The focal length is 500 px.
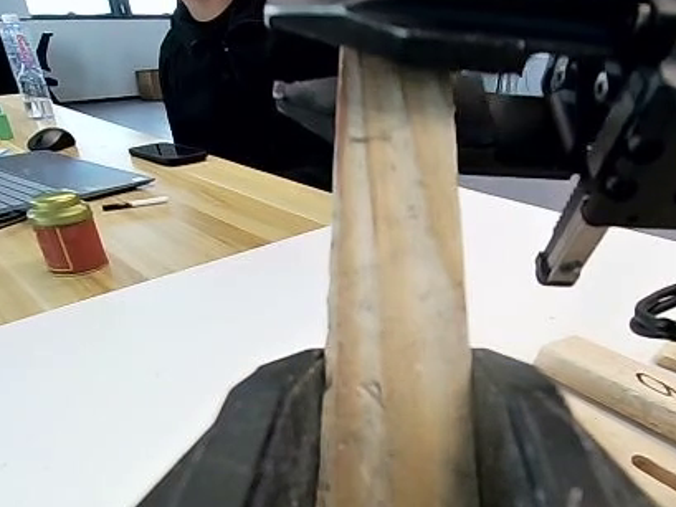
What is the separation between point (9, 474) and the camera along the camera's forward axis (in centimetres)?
26.2

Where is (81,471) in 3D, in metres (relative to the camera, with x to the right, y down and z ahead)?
(-0.132, 0.113, 0.261)

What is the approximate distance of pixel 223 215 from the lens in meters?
0.634

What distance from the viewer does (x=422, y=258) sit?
97mm

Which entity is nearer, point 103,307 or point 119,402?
point 119,402

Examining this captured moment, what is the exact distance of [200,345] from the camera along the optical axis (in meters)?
0.360

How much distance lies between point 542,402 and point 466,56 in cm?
8.5

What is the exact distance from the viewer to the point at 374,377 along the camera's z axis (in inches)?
3.37

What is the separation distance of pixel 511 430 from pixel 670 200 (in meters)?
0.109

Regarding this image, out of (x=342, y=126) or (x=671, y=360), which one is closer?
(x=342, y=126)

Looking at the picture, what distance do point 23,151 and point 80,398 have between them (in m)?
0.807

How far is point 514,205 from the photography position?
1.997 ft

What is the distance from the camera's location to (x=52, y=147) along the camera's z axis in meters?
0.951

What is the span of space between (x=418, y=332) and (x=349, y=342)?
0.013m

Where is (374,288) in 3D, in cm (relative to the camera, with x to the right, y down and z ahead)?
(0.7, 0.7, 9.4)

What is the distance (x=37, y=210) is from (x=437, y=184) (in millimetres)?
475

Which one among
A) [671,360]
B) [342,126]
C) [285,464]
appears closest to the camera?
[285,464]

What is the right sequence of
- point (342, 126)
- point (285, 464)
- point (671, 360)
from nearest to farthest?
point (285, 464), point (342, 126), point (671, 360)

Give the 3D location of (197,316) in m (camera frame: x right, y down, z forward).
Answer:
(-0.108, 0.050, 0.396)

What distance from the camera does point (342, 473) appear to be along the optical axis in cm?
7.9

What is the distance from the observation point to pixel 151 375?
332mm

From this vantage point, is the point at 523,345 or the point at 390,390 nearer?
the point at 390,390

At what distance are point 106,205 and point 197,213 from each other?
0.119 meters
